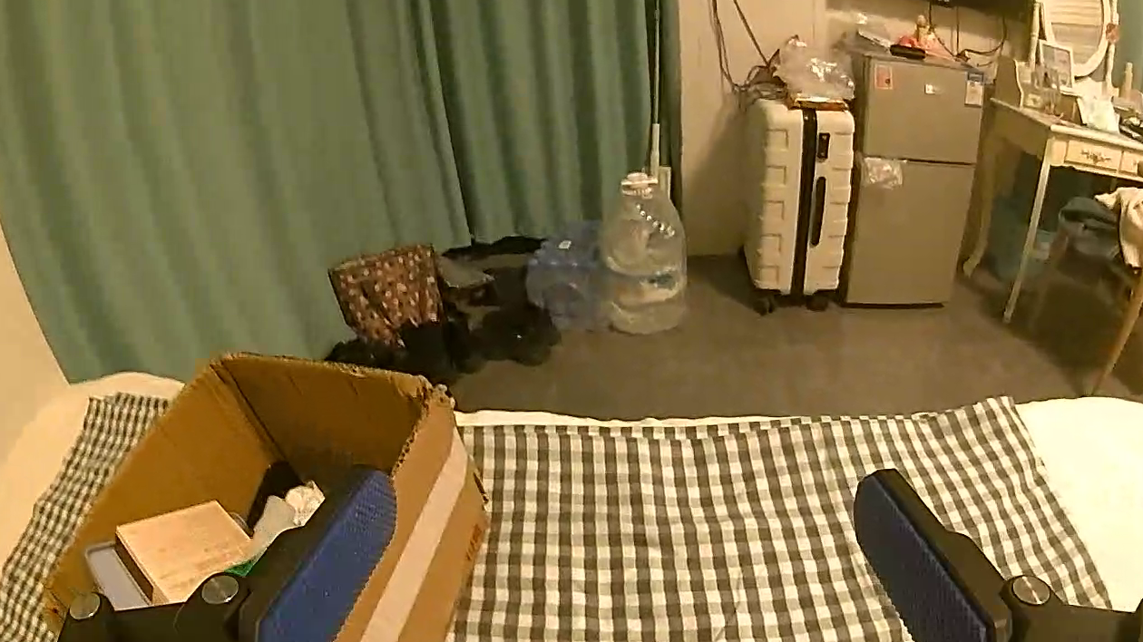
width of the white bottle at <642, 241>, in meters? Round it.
0.23
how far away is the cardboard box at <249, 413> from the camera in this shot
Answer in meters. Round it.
0.38
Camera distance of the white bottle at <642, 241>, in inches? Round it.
58
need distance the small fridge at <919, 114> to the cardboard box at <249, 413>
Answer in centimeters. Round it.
162
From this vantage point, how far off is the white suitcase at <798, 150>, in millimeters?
1427
